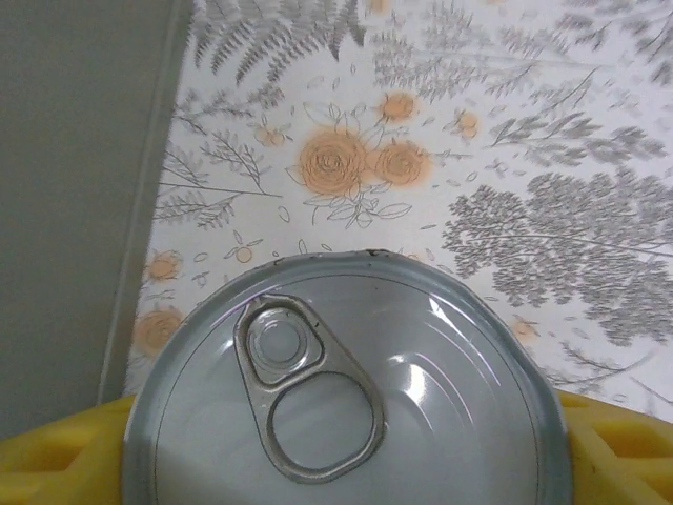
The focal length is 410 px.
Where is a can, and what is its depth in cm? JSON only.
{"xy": [342, 384], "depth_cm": 7.0}
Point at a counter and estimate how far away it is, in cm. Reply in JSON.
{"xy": [74, 189], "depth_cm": 17.5}
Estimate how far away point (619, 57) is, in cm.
26.9
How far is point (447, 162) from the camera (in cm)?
25.4
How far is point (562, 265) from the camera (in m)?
0.239
